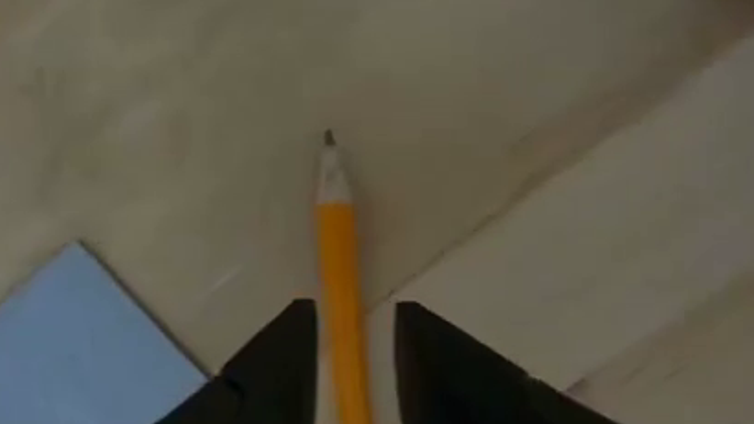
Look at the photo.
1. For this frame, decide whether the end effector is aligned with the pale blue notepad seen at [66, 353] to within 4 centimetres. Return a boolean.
false
